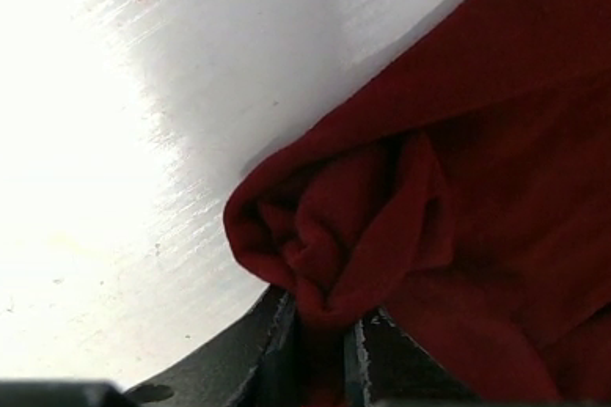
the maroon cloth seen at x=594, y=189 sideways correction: right: 7 centimeters
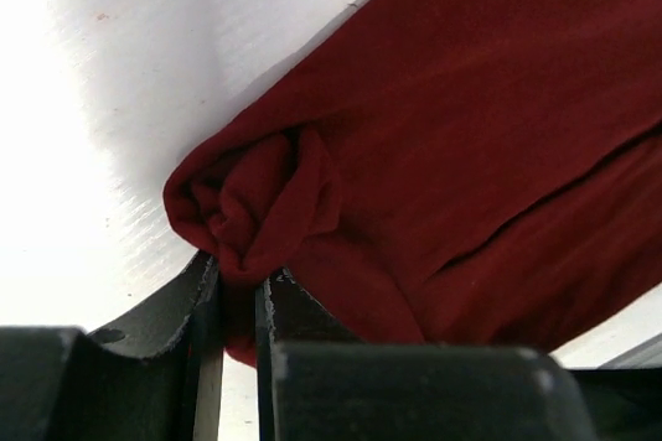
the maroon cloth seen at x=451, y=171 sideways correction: right: 7 centimeters
